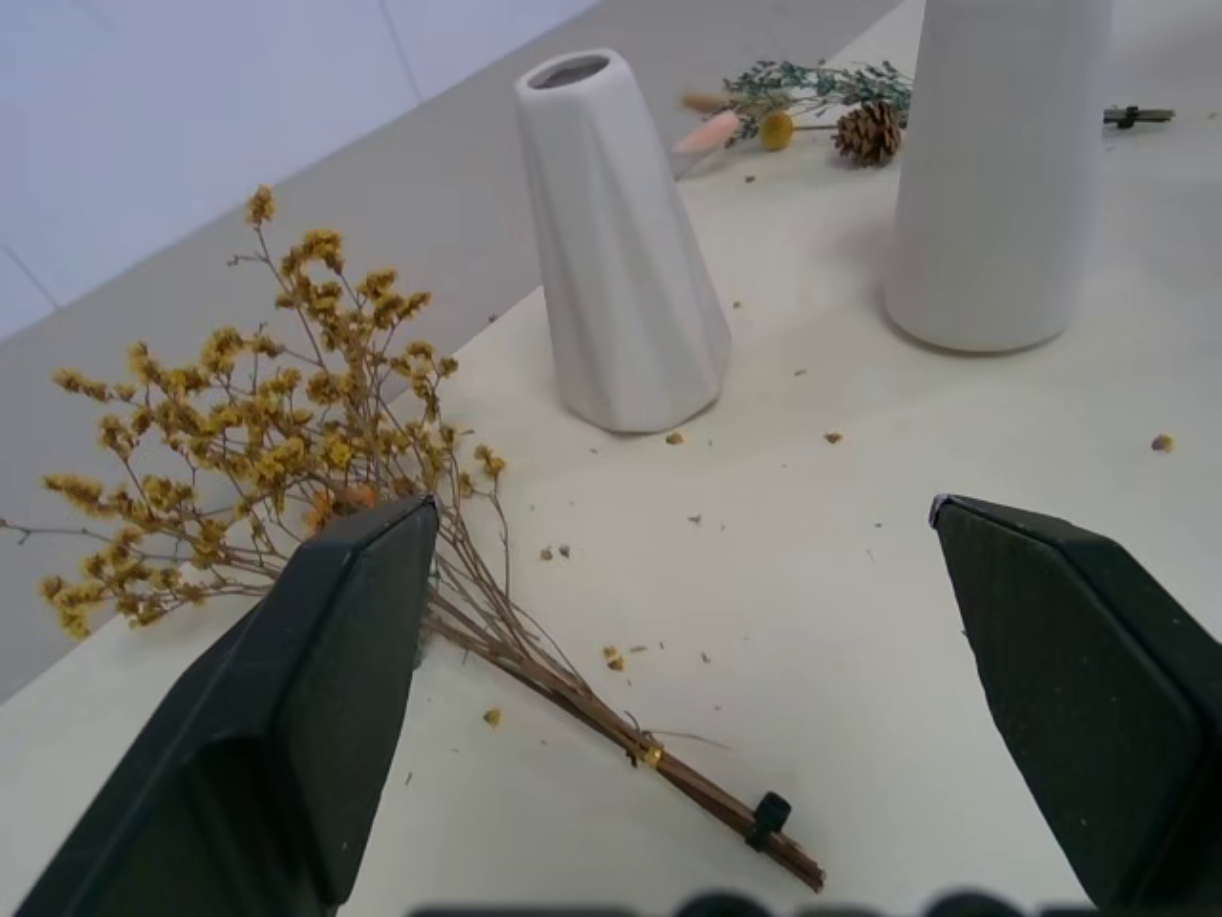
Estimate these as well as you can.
Prompt: Can you estimate how long the slim vase at pixel column 638, row 325 is? No need to be exact.
Response: approx. 14 centimetres

Prompt: What distance is the slim vase at pixel column 638, row 325 from the camera at? No need to be exact.
Response: approx. 29 centimetres

Prompt: gripper aperture needed for the slim vase at pixel column 638, row 325? No need to be exact.
Response: approx. 6 centimetres

